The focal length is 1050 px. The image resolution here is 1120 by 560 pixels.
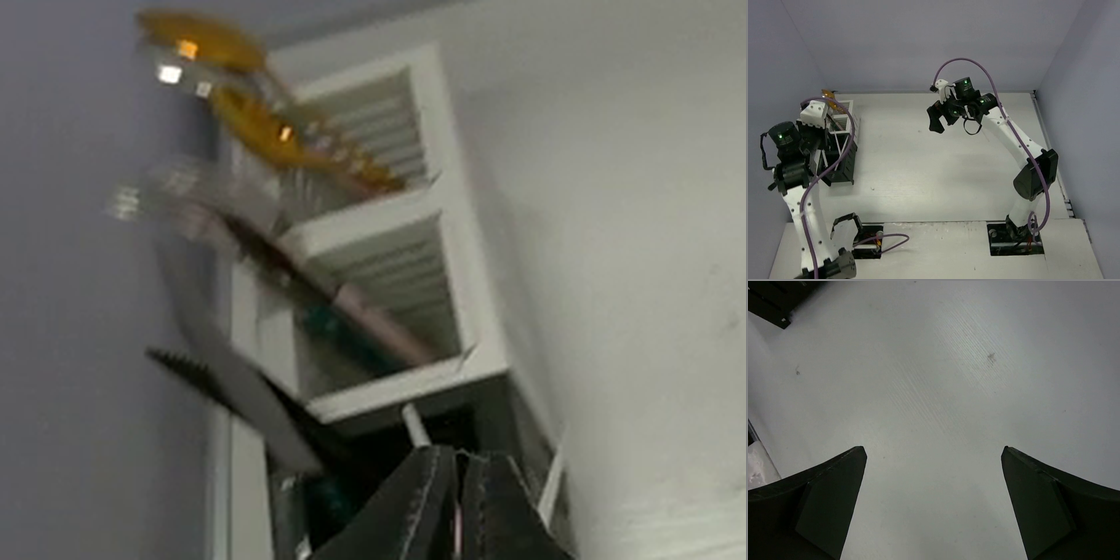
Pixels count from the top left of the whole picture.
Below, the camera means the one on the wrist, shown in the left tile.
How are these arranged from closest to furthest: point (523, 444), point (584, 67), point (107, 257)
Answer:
point (523, 444) → point (107, 257) → point (584, 67)

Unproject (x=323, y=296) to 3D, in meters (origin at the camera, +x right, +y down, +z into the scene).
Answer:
(-0.021, 0.008, 0.473)

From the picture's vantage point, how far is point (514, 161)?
621 millimetres

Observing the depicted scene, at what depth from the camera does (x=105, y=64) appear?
0.650m

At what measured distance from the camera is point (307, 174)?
1.706ft

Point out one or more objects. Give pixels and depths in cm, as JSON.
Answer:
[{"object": "white caddy", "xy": [457, 273], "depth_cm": 43.9}, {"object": "black knife", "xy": [239, 398], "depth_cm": 40.0}]

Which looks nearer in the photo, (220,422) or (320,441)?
(320,441)

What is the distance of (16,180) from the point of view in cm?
53.3

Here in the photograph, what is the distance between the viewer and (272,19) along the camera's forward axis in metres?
0.754

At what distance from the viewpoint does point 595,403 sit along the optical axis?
52.8 cm

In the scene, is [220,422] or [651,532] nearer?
[651,532]

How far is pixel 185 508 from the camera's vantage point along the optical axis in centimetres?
59.9

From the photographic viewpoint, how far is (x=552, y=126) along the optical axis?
624 millimetres

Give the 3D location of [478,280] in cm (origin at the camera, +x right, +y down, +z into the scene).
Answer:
(4.4, 0.1, 43.4)

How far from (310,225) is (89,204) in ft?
0.556

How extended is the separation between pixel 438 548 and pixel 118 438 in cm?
48.0

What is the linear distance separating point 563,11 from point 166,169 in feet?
1.047

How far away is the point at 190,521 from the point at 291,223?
0.212 m
